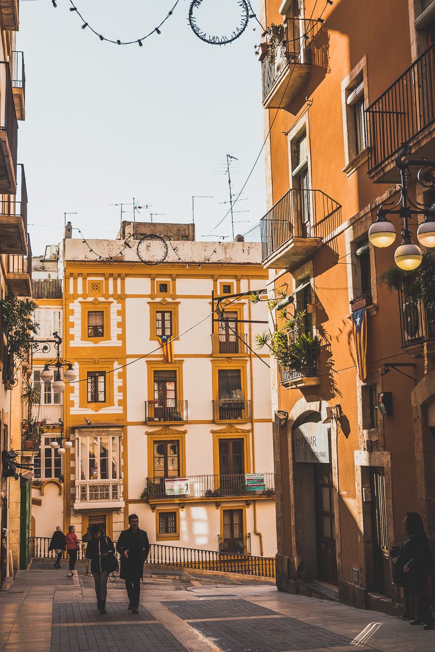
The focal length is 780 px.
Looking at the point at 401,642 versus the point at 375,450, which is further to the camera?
the point at 375,450

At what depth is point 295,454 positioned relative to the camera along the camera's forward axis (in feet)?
59.7

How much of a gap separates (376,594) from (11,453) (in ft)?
35.8

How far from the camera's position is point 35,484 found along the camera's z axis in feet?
117

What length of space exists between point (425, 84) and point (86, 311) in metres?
27.8

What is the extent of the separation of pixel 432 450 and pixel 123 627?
17.0 ft

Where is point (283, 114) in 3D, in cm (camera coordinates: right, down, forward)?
(165, -529, 1955)

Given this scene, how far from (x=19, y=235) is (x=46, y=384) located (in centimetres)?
2231

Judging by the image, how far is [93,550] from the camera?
13.3m

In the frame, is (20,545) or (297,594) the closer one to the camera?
(297,594)

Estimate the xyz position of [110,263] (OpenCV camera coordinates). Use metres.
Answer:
(-5.14, -3.01, 37.52)

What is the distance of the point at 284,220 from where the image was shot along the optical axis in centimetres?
1837

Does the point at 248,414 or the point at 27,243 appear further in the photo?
the point at 248,414

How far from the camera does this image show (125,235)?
134 feet

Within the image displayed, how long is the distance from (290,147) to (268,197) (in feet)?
7.12

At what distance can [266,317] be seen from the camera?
125ft

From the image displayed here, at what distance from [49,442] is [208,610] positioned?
24.6 meters

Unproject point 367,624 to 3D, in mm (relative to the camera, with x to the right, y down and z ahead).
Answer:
(2123, 4227, 11052)

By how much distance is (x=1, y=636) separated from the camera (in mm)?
10877

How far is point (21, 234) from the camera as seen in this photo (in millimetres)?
16164

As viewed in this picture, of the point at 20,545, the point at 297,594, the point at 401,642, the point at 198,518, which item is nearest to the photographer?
the point at 401,642

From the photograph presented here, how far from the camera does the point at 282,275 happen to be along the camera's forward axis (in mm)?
19576

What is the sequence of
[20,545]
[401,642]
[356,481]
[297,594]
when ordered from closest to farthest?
[401,642]
[356,481]
[297,594]
[20,545]
